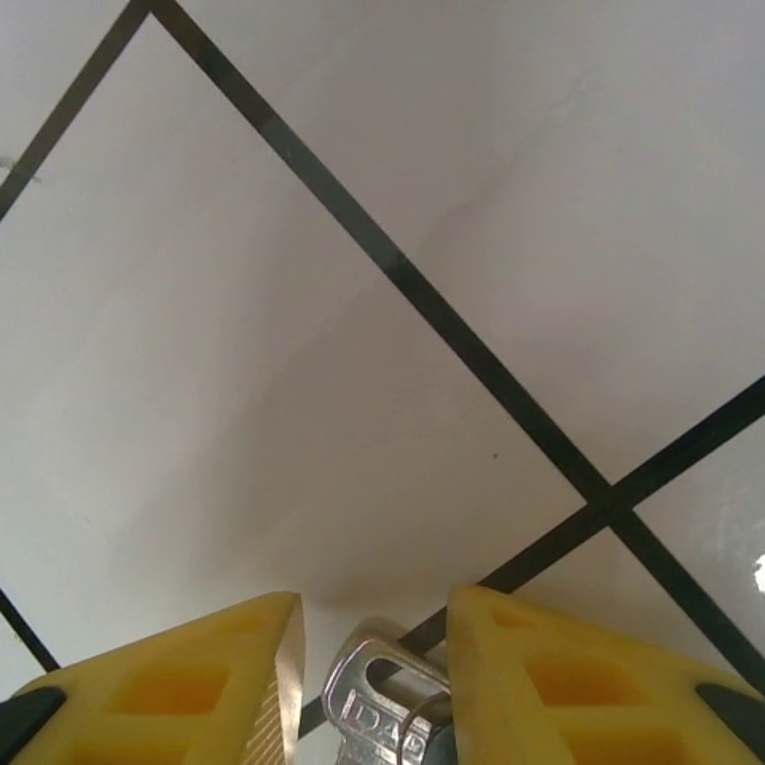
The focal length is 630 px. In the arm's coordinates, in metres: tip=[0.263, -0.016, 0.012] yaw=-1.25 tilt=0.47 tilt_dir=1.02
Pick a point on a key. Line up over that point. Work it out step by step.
Key: pixel (370, 702)
Going straight down, the gripper lands at: (384, 608)
Error right in the picture ~ -0.002 m
Error up in the picture ~ -0.016 m
Picture right, in the arm's axes = (cos(yaw), sin(yaw)) = (cos(-1.25), sin(-1.25)) = (0.315, -0.949)
Picture up, in the arm's axes = (-sin(yaw), cos(yaw)) = (0.949, 0.315)
Move = error right * picture right + error up * picture up = -0.002 * (0.315, -0.949) + (-0.016) * (0.949, 0.315) = (-0.016, -0.003) m
New position = tip + move = (0.263, -0.016) + (-0.016, -0.003) = (0.247, -0.019) m
Length of the move = sqrt((-0.016)**2 + (-0.003)**2) = 0.016 m
Lined up already (within 0.02 m)? 0.016 < 0.02, so yes
